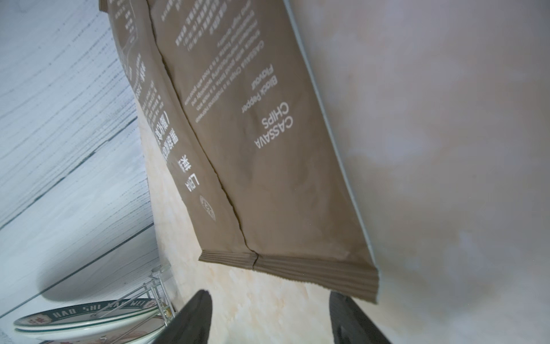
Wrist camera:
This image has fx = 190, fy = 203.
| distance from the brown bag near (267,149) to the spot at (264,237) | 0.06 m |
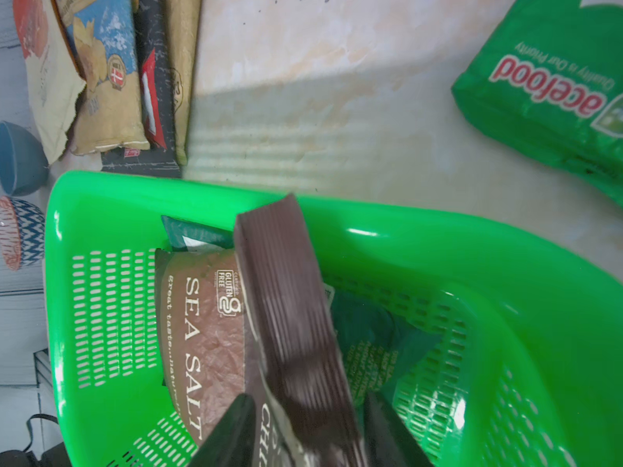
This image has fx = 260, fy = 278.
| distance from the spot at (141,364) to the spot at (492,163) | 0.36 m |
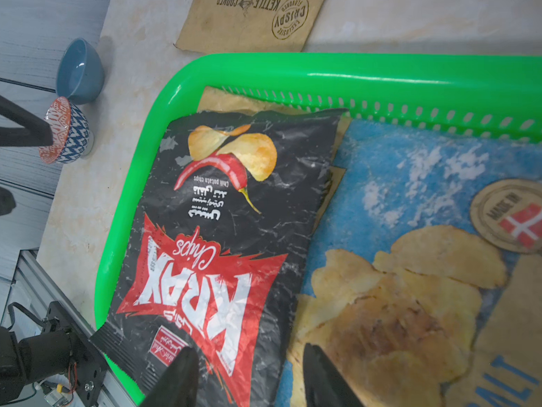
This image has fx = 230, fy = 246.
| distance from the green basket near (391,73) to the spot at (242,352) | 0.16 m |
